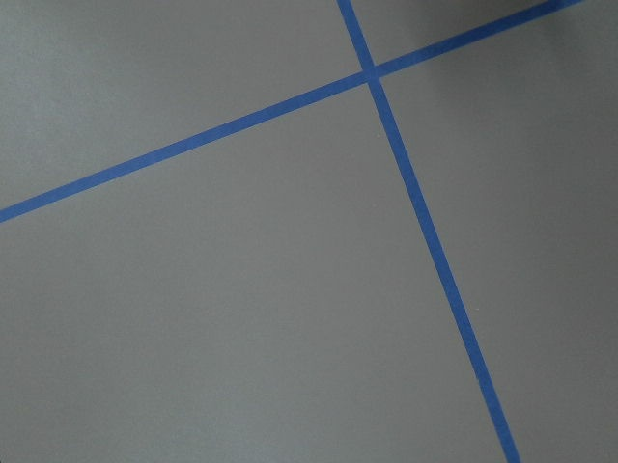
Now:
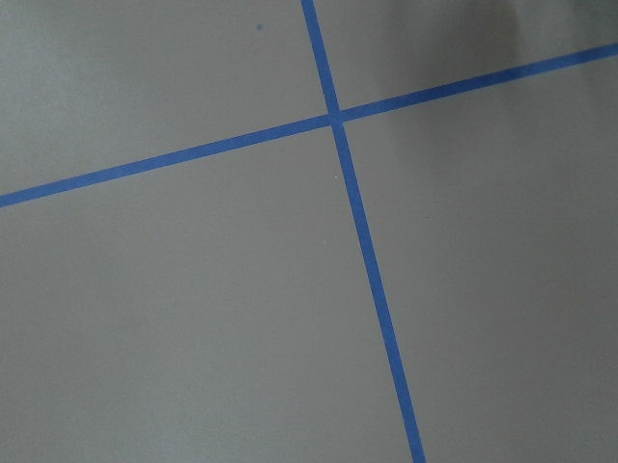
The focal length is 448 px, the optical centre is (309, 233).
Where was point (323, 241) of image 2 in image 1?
[373, 205]
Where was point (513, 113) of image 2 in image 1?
[558, 46]
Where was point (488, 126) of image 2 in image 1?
[533, 64]
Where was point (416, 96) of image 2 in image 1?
[453, 41]
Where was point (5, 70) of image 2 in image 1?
[24, 68]
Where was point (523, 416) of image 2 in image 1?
[605, 363]
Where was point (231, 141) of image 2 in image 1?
[264, 112]
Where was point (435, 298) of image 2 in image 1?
[497, 250]
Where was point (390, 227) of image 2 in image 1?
[442, 181]
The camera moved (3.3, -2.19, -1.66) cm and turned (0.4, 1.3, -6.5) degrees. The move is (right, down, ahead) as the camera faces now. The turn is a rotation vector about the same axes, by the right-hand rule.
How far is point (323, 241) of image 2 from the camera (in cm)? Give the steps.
Match in image 1: (373, 205)
Lens distortion: small
Without the rotation = (373, 205) rotated by (-0.4, -1.3, 6.5) degrees = (365, 215)
Shift in x = 365 − 323 = 42 px
Pixels from centre = 365 − 309 = 56 px
Depth = (focal length × move right − pixels from centre × move ahead) / shift = (448 × 3.3 − 56 × (-1.66)) / 42 = (1478.4 − (-92.96)) / 42 = 1571.36 / 42 = 37.4 cm
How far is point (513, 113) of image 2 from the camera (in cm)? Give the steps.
Match in image 1: (558, 46)
Lens distortion: small
Without the rotation = (558, 46) rotated by (-0.4, -1.3, 6.5) degrees = (563, 80)
Shift in x = 563 − 513 = 50 px
Pixels from centre = 563 − 309 = 254 px
Depth = (focal length × move right − pixels from centre × move ahead) / shift = (448 × 3.3 − 254 × (-1.66)) / 50 = (1478.4 − (-421.64)) / 50 = 1900.04 / 50 = 38.0 cm
